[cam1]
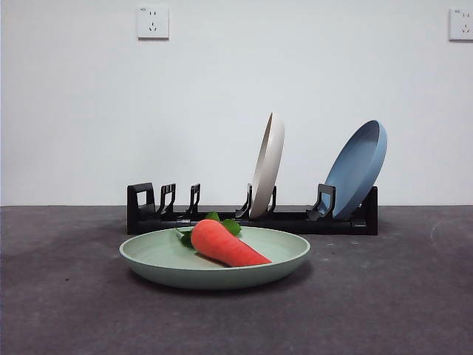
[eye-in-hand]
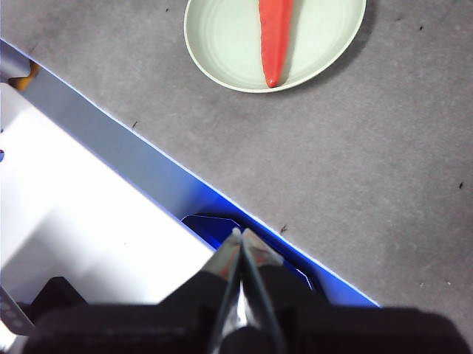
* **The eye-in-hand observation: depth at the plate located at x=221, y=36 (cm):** 39.9
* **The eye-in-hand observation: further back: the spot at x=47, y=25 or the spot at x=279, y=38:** spot at x=47, y=25
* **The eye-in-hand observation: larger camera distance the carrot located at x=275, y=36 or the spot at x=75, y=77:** spot at x=75, y=77
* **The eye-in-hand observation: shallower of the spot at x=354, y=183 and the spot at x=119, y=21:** spot at x=354, y=183
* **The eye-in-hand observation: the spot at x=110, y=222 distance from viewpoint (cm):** 37.6
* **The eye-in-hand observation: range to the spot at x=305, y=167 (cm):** 33.8
